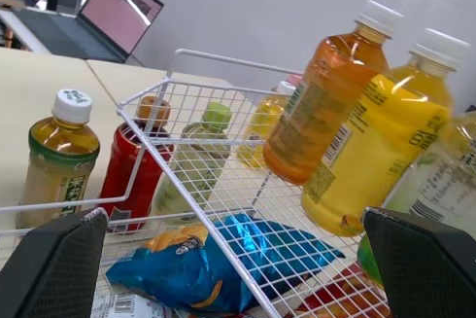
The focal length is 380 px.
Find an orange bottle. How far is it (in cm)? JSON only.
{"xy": [346, 60], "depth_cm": 27.6}
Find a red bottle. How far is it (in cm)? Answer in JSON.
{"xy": [125, 144], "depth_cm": 36.0}
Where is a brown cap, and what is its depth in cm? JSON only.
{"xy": [162, 115], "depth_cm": 32.3}
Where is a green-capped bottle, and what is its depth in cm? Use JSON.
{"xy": [460, 185], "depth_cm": 21.2}
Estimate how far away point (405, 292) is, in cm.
8.4
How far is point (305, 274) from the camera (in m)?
0.337
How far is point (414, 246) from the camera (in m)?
0.080
